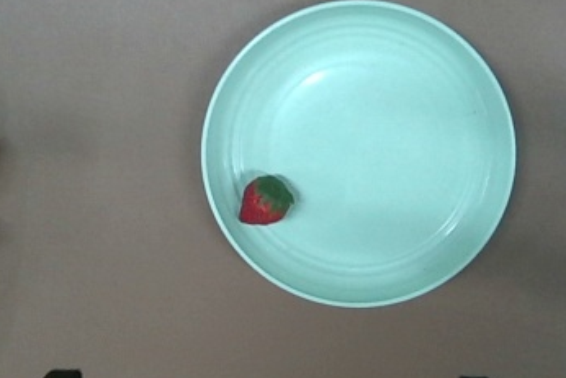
Q: If you set the pale mint plate at pixel (359, 100) next to the small red strawberry at pixel (267, 202) on a table, which would be smaller?
A: the small red strawberry
Q: In relation to the small red strawberry at pixel (267, 202), is the pale mint plate at pixel (359, 100) right or left in the image?
A: right
Q: Within the camera frame, is the small red strawberry at pixel (267, 202) situated up or down from the pale mint plate at pixel (359, 100)?
A: down
